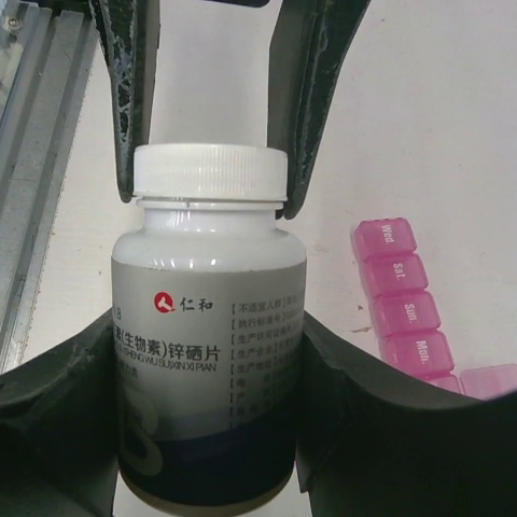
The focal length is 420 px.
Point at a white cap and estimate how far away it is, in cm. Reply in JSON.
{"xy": [183, 171], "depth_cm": 9.0}
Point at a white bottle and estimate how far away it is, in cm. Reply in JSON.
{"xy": [209, 277], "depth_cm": 8.8}
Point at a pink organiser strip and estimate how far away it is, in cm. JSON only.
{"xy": [406, 318], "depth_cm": 28.4}
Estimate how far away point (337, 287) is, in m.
0.311
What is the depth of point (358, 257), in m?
0.317
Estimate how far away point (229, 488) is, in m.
0.096
